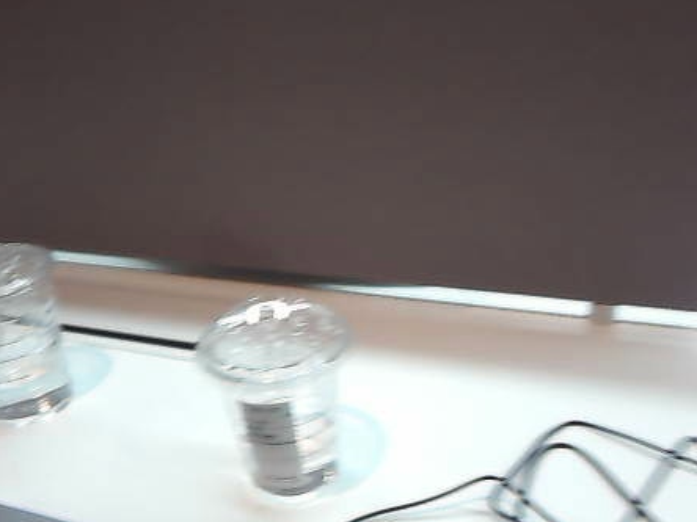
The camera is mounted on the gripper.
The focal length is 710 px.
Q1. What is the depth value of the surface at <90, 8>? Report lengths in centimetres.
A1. 65.6 cm

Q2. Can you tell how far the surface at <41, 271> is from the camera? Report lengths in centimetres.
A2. 53.1 cm

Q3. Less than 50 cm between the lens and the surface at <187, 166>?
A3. no

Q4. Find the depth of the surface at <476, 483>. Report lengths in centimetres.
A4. 45.6 cm

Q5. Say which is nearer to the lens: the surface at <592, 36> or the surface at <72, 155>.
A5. the surface at <592, 36>

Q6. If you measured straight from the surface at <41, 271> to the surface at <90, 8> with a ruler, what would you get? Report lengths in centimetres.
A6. 26.8 cm

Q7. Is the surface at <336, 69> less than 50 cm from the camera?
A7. no

